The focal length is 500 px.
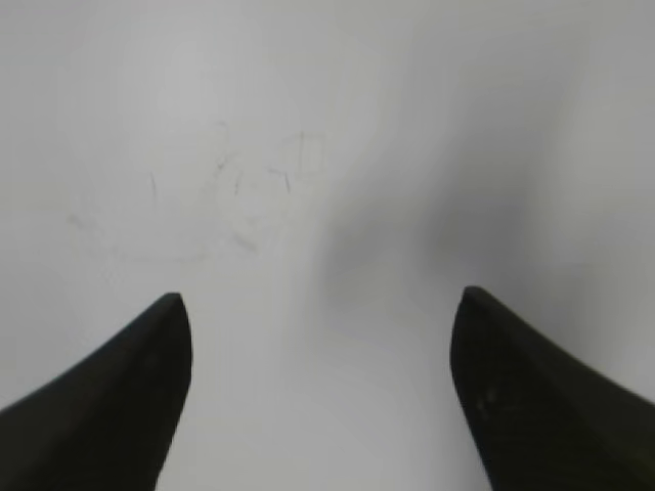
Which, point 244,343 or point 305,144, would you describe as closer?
point 305,144

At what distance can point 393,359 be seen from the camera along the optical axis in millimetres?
285

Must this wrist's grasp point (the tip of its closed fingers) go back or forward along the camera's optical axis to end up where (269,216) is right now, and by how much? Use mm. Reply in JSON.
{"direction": "forward", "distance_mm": 138}

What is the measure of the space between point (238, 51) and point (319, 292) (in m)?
0.129

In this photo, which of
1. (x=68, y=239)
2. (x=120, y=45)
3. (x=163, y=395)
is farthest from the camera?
(x=68, y=239)

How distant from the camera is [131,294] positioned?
0.885ft

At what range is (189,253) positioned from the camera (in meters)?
0.264

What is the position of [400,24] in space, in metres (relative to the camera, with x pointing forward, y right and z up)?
(0.236, 0.033, 0.095)

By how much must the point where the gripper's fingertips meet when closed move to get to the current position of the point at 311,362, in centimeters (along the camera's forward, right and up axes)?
(16.3, -0.9, -5.1)

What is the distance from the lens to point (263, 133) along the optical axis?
24.8 cm

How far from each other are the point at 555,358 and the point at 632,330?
0.775 feet

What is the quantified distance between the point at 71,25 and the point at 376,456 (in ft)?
0.927

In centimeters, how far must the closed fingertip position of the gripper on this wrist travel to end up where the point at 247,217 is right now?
14.8

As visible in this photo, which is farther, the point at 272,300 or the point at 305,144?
the point at 272,300

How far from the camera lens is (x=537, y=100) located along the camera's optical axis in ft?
0.810

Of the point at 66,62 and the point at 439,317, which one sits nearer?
the point at 66,62

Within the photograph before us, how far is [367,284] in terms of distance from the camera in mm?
271

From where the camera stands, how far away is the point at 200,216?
0.259m

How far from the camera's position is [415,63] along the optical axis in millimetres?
241

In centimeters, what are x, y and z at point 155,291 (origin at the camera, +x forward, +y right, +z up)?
(27.0, -9.3, -3.4)

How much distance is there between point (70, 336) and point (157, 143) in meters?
0.118

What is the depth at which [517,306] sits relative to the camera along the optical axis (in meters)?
0.277

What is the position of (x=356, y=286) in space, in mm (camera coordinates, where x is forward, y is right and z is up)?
(272, 15, -33)

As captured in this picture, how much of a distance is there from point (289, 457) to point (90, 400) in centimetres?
25.3

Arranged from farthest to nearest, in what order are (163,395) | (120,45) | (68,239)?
(68,239) → (120,45) → (163,395)

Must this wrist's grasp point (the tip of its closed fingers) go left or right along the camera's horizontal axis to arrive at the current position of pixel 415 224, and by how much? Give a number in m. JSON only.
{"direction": "right", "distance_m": 0.046}

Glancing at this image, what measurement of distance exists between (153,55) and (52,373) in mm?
183
